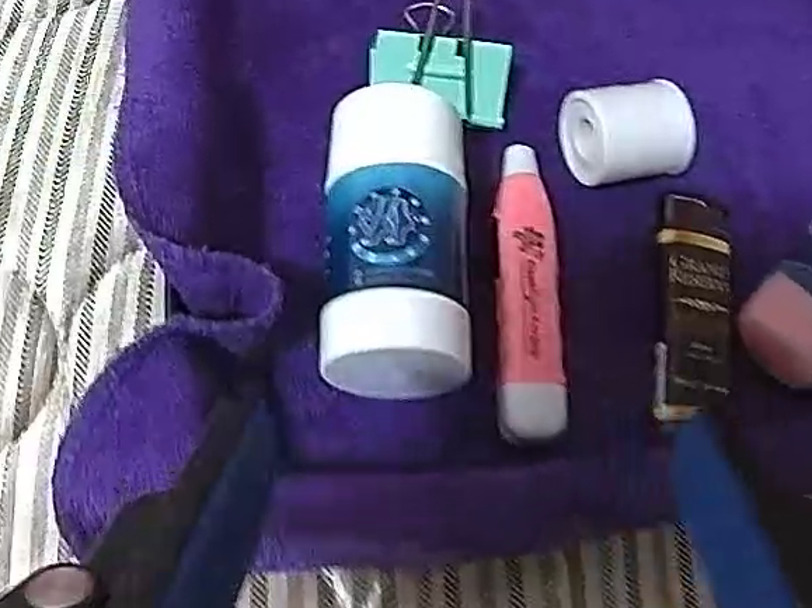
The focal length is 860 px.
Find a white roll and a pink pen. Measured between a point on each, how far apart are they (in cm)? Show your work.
White roll: at (627, 135), depth ≈ 24.6 cm
Pink pen: at (529, 314), depth ≈ 22.1 cm
Offset in the image plane ≈ 5.7 cm
Depth offset = 24.6 − 22.1 = 2.5 cm
Straight-line distance = √(offset in the image plane² + depth offset²) = √(5.7² + 2.5²) = 6.2 cm
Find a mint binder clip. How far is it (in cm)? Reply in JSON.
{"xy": [445, 62], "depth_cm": 25.5}
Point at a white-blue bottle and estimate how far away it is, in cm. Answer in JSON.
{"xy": [396, 240], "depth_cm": 19.8}
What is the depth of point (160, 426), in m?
0.161
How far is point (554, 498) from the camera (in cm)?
17.9
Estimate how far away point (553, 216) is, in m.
0.253
